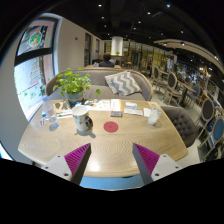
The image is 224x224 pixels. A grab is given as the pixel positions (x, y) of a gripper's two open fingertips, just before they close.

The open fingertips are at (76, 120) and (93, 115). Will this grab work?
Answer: No

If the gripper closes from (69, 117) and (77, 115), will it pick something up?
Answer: Yes

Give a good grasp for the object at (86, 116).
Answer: [[73, 120], [90, 115]]

